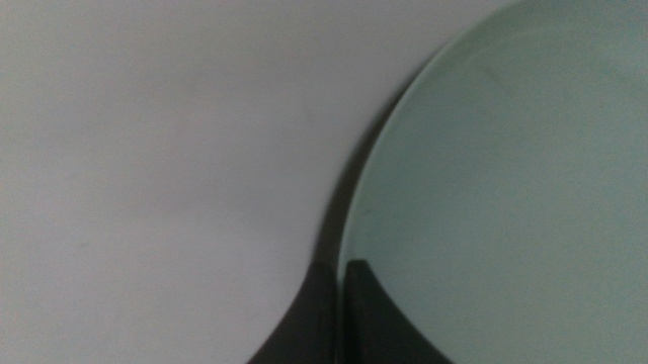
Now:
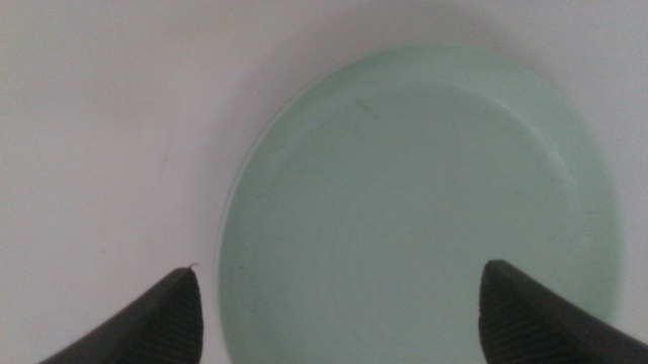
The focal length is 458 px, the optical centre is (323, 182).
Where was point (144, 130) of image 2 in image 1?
[167, 85]
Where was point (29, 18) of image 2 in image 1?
out of view
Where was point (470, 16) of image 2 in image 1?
out of view
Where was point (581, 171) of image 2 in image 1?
out of view
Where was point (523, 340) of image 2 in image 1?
on the gripper
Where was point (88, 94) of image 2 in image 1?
[95, 29]
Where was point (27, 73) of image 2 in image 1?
out of view
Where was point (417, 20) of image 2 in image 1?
out of view
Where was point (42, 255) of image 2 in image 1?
[21, 243]
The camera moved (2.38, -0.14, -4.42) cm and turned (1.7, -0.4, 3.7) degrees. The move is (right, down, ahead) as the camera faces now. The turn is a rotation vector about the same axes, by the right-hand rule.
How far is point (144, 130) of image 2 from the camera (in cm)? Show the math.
In image 1: (167, 85)
Lens distortion: small
With the camera's turn undone = (167, 85) rotated by (-1.7, 0.4, -3.7) degrees = (166, 109)
Shift in x = 166 - 144 = 22 px
Pixels from centre = 166 - 323 = -157 px
Depth = (focal length * move right - pixels from centre * move ahead) / shift = (458 * 2.38 - (-157) * (-4.42)) / 22 = (1090.04 - 693.94) / 22 = 396.1 / 22 = 18.0 cm
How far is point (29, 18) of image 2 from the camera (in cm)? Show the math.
In image 1: out of view, so can't triangulate
Depth ≈ 16.8 cm
